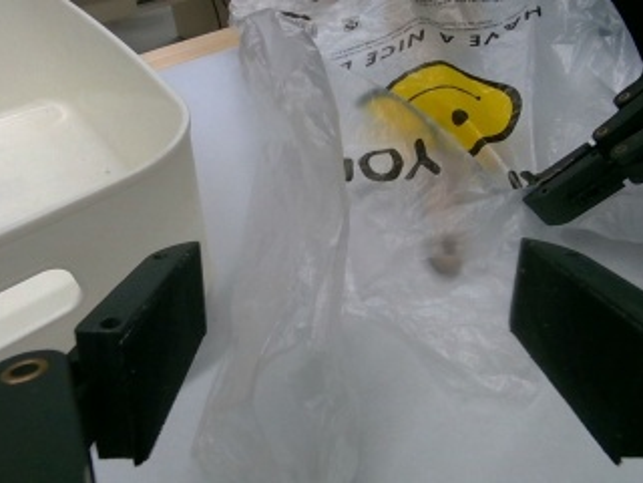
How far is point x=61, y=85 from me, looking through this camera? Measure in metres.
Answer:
0.329 m
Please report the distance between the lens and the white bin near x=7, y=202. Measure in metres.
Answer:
0.265 m
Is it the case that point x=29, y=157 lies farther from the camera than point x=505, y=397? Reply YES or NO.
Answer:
YES
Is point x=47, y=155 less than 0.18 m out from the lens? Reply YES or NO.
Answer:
NO
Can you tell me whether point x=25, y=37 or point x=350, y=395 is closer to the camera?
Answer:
Point x=350, y=395
